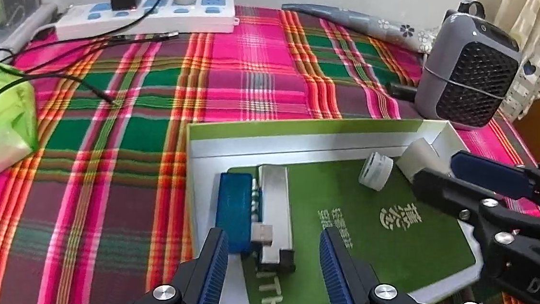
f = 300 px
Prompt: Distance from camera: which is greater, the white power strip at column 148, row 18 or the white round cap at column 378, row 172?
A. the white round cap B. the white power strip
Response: B.

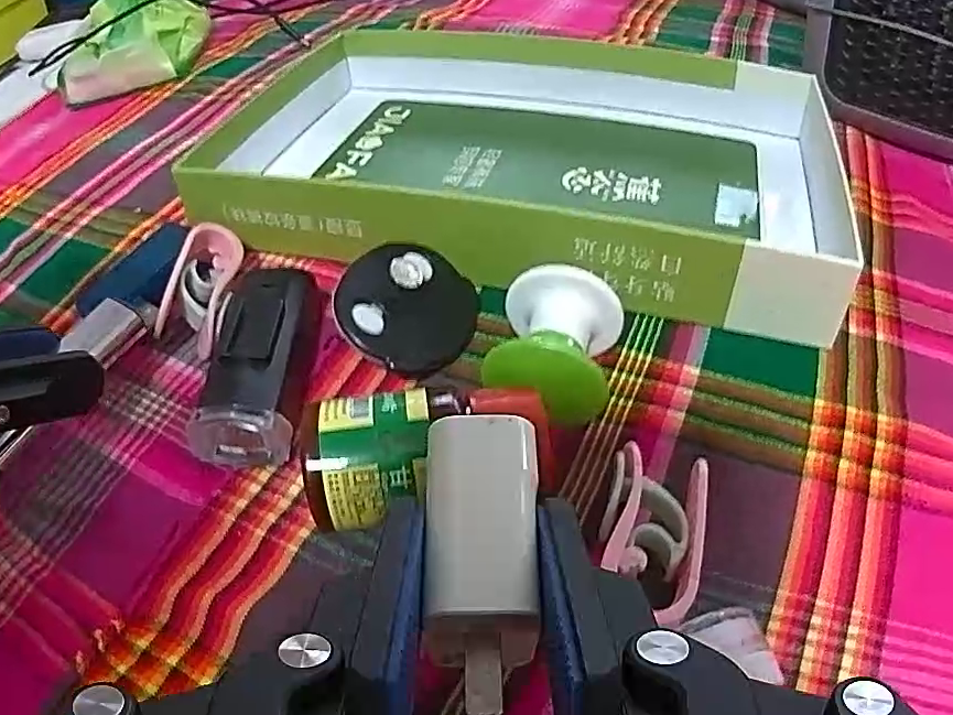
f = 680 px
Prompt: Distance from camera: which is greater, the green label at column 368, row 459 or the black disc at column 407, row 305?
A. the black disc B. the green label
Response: A.

